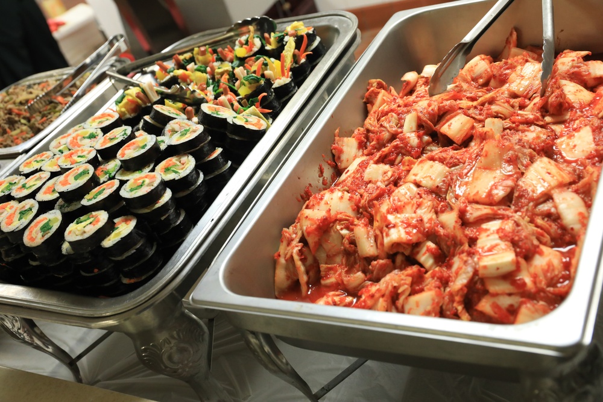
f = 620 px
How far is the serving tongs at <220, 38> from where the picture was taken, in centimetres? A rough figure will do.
83 centimetres.
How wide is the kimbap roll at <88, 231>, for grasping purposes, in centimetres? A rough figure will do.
4 centimetres.
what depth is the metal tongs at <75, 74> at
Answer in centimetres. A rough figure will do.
96 centimetres.
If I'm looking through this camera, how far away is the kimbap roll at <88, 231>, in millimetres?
565 millimetres.
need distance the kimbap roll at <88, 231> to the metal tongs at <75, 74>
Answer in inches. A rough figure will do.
19 inches.
